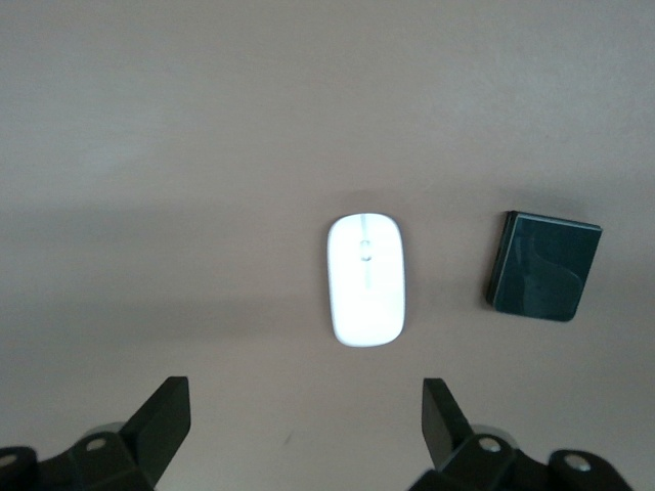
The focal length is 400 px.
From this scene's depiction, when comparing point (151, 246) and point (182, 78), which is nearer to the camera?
point (182, 78)

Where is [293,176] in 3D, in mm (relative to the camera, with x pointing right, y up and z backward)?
(-30, 58, -315)

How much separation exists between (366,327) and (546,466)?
0.223 m

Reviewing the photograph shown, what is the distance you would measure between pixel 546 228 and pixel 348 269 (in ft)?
0.515

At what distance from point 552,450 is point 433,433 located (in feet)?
1.044

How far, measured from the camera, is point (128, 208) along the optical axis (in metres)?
0.319

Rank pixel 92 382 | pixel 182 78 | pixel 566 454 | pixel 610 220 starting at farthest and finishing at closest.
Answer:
pixel 92 382 > pixel 610 220 > pixel 182 78 > pixel 566 454

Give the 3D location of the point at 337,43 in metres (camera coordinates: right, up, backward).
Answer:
(0.005, 0.153, -0.293)

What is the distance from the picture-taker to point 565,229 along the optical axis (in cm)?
30.6

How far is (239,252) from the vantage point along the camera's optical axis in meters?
0.328

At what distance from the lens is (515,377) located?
35.5 centimetres

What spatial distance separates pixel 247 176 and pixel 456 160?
16.6 cm

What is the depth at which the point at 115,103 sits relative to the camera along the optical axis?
0.987ft

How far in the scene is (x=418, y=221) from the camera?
1.063 ft

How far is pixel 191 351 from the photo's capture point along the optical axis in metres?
0.347

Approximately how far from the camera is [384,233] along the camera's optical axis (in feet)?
0.999

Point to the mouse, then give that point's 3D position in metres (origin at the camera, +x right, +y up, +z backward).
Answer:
(366, 278), at (0.028, -0.022, -0.309)

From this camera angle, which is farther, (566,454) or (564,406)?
(564,406)
